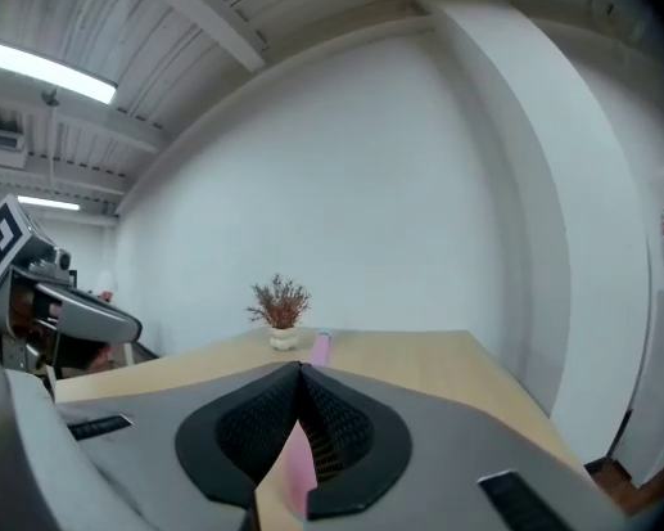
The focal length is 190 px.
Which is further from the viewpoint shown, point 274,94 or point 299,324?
point 274,94

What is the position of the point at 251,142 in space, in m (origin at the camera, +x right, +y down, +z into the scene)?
(-0.608, -0.972, 1.273)

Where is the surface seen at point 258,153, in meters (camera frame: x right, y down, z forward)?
(-0.520, -0.830, 1.240)

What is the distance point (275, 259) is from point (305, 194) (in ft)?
1.421

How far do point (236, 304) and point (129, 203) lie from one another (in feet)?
11.425

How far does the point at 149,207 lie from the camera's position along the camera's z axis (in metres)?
1.901

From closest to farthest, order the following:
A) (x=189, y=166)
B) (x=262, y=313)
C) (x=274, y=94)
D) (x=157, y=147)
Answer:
(x=262, y=313) < (x=274, y=94) < (x=189, y=166) < (x=157, y=147)

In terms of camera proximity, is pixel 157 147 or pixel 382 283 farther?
pixel 157 147

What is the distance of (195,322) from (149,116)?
9.001 feet

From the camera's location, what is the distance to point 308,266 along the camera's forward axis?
1085mm

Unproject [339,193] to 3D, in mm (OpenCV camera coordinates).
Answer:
(48, -397, 1038)

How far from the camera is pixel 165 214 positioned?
171.3 cm

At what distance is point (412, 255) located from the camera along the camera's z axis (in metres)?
0.910

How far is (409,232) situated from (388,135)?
556 millimetres

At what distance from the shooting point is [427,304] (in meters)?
0.879

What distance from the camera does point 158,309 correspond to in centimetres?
172.4

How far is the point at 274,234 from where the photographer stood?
117.3 cm

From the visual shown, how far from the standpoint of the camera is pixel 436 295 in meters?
0.869

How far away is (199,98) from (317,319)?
2724 millimetres

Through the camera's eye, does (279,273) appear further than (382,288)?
Yes

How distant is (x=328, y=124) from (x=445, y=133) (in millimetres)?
686

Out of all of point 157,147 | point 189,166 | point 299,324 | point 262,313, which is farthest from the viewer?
point 157,147

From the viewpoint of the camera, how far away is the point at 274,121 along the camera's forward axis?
1206mm
